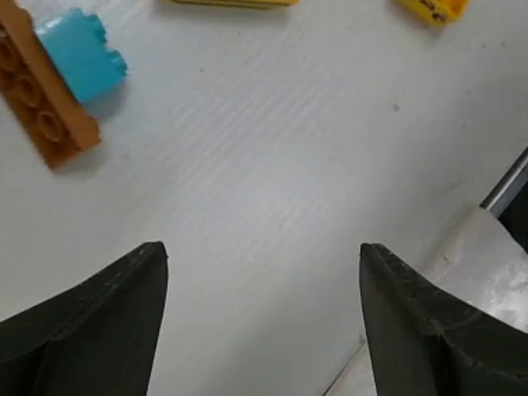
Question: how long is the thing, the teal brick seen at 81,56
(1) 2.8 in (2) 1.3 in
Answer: 2

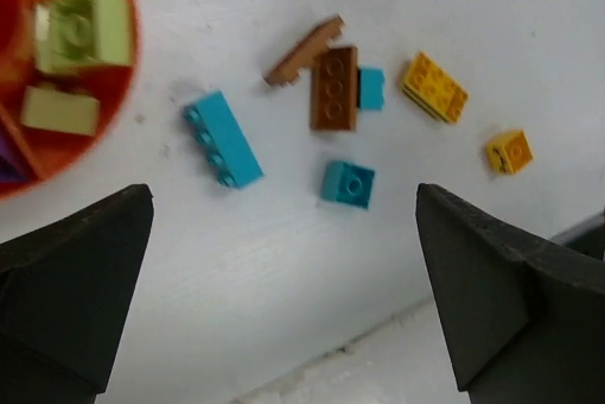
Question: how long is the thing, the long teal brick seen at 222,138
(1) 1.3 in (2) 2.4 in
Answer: 2

